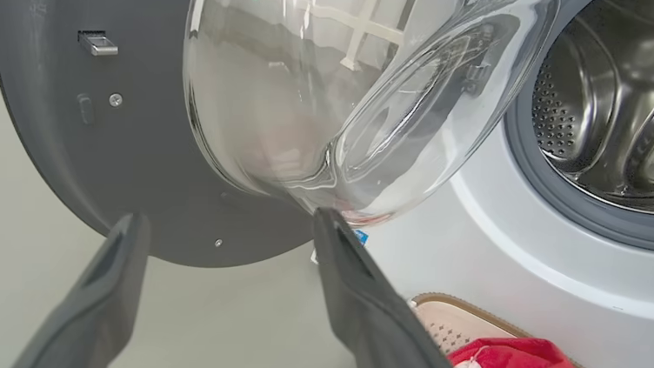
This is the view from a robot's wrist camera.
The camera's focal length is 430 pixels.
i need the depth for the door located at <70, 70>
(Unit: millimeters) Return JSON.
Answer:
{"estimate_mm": 163}
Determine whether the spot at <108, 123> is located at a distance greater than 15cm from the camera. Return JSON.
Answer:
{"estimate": true}
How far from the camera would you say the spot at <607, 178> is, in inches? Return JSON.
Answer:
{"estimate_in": 30.7}
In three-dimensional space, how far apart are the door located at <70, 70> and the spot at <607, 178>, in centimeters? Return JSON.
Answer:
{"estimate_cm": 83.5}
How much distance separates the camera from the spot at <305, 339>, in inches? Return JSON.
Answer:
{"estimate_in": 25.1}
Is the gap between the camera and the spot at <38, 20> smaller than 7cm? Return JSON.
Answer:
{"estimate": false}
